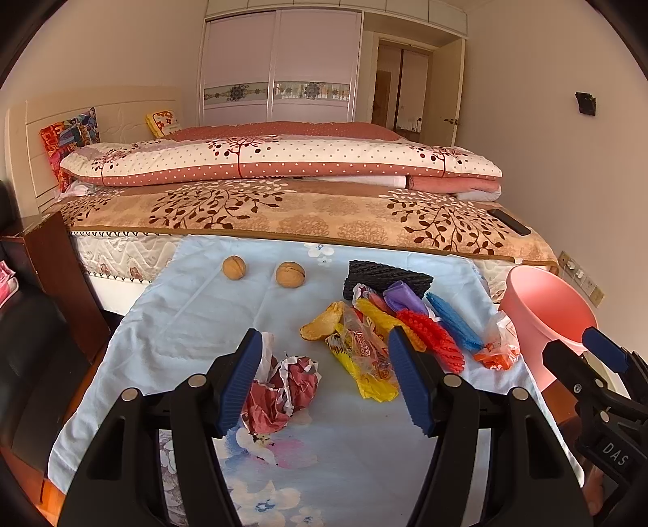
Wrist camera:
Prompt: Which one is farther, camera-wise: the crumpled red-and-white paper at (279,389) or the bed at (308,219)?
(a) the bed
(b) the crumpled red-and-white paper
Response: (a) the bed

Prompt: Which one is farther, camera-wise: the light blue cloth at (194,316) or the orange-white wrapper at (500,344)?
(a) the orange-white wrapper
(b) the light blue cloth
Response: (b) the light blue cloth

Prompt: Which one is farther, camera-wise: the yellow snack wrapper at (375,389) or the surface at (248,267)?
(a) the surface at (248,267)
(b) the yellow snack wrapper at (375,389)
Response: (a) the surface at (248,267)

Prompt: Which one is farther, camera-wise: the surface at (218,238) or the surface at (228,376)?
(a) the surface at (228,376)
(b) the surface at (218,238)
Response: (b) the surface at (218,238)

